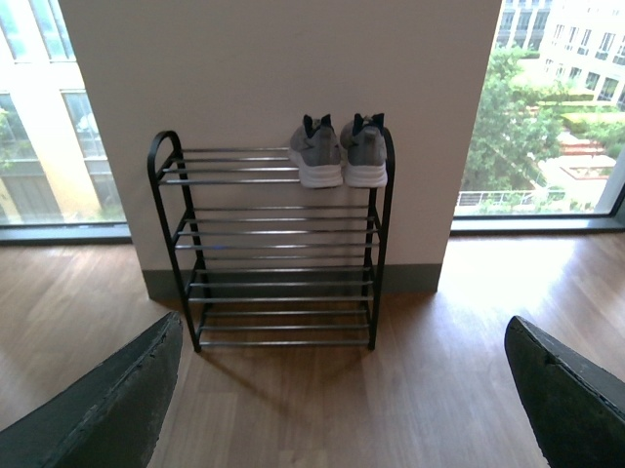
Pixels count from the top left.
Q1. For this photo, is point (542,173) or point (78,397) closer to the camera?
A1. Point (78,397).

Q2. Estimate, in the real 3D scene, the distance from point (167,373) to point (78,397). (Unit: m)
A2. ~0.02 m.

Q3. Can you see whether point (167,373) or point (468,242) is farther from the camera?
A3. Point (468,242).

